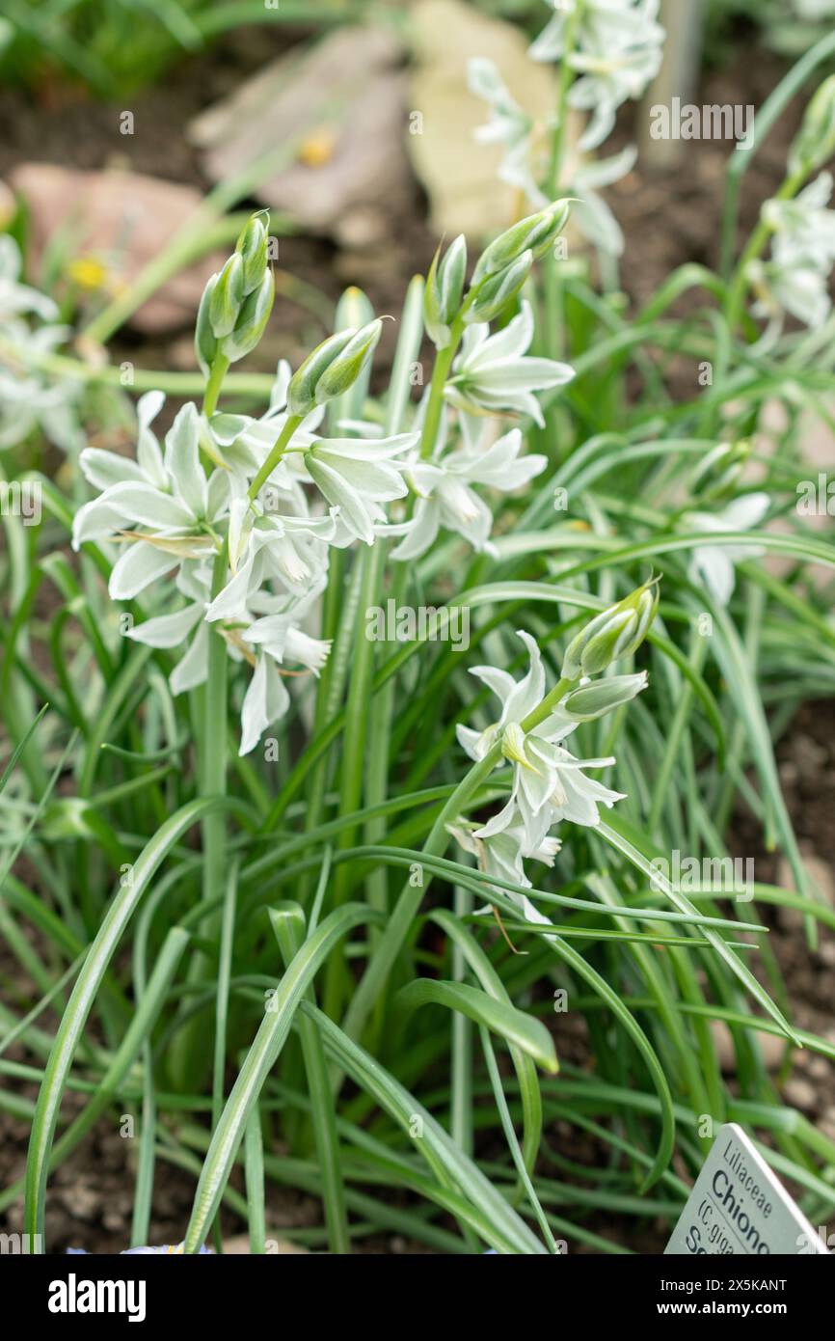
Looking at the picture, what's the actual width of the flat stone @ [316, 127]? Use cm.

~10.0 centimetres

Looking at the picture, what's the actual width of the white flower @ [535, 758]? Use cm.

~4.0 centimetres

Tell me how far into the scene the white flower @ [535, 758] sits, measured from the camera. Use cm.

~39.5 centimetres

I'd like the distance from the camera to the green strap-shaped leaf @ [85, 1002]. Use cm.

~40.1 centimetres

How long would a straight line from the pink rock @ [117, 231] to the white flower @ [535, 758] be? Use cm.

~49.3 centimetres

